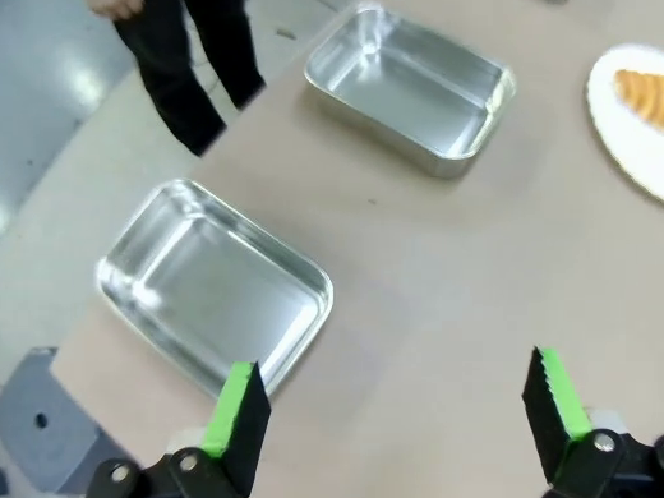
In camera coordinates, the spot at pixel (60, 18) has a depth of 183.9 cm.
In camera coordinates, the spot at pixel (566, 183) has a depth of 42.4 cm.
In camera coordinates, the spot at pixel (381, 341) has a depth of 38.7 cm.
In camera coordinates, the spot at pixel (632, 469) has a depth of 8.1 cm.
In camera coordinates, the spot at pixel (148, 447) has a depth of 36.4 cm.
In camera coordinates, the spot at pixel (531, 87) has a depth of 46.3 cm.
